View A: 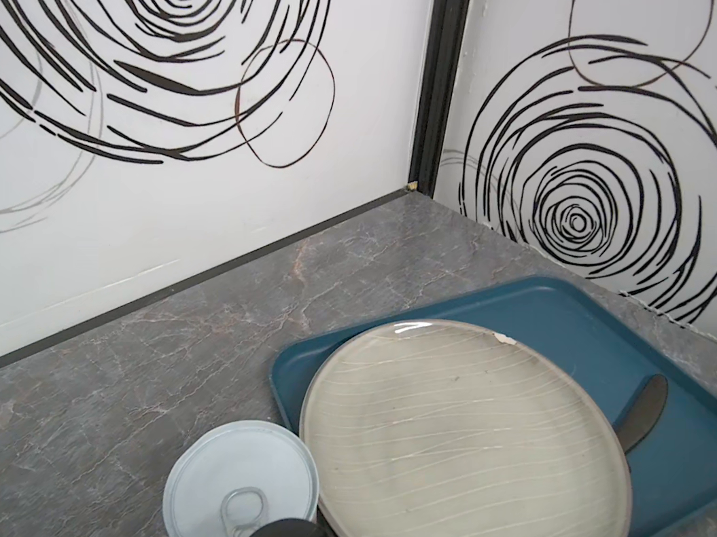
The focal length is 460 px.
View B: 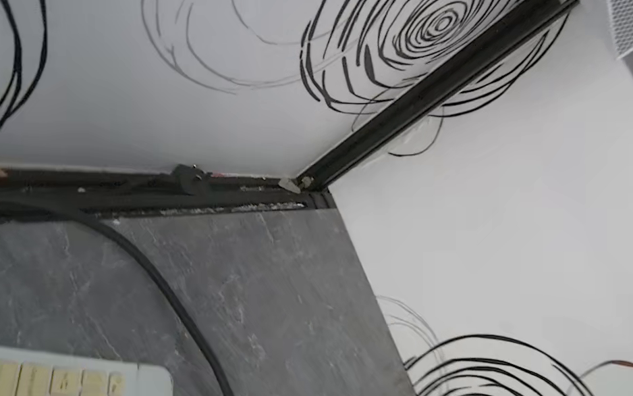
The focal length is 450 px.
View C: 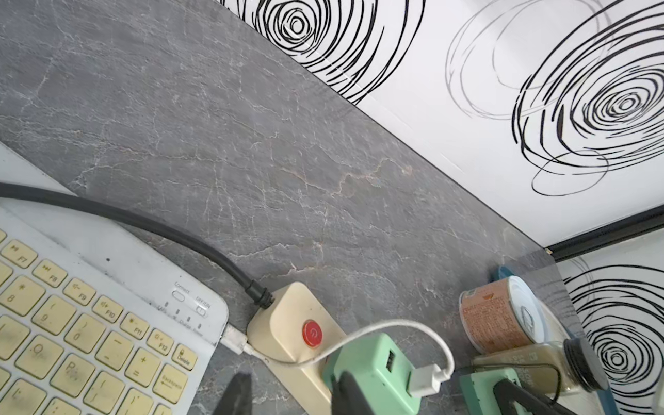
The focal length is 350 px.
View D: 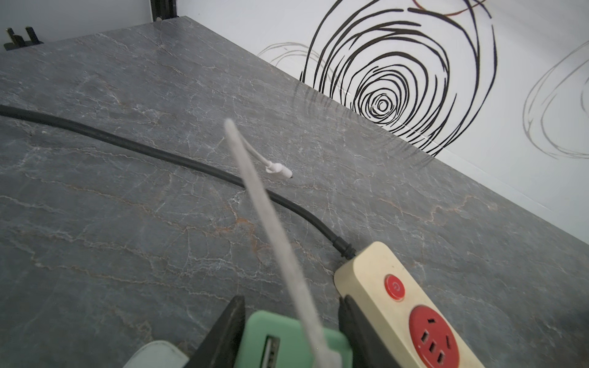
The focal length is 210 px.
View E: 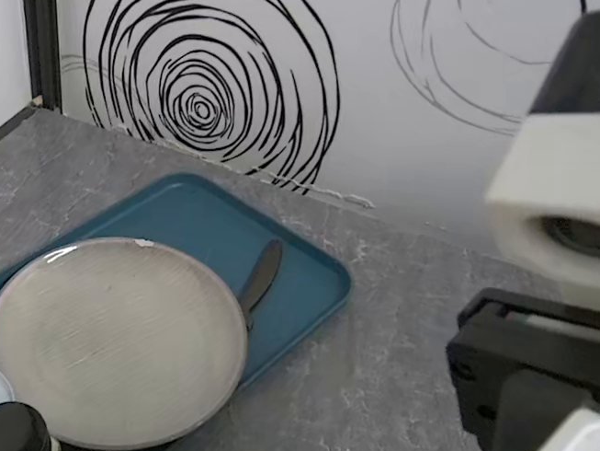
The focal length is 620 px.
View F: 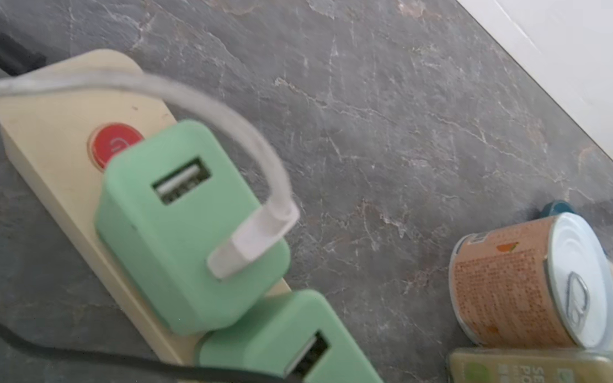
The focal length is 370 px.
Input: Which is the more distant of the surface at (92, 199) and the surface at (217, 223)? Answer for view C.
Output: The surface at (217, 223)
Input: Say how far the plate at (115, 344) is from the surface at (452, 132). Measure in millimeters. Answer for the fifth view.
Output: ~378 millimetres
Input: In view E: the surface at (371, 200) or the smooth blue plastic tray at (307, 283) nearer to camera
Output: The smooth blue plastic tray at (307, 283)
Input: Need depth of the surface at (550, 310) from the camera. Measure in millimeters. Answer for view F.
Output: ~193 millimetres
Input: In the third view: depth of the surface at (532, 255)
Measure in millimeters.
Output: ~725 millimetres
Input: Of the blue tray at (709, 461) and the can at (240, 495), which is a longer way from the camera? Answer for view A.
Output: The blue tray
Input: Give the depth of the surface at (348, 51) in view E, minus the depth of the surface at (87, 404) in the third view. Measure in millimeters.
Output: 500 millimetres
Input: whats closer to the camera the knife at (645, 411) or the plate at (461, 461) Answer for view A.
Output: The plate
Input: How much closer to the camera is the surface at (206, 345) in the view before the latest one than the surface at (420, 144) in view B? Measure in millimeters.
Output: 133 millimetres
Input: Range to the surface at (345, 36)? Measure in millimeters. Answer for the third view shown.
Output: ~463 millimetres
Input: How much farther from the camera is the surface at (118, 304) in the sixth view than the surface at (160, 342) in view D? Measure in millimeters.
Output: 21 millimetres
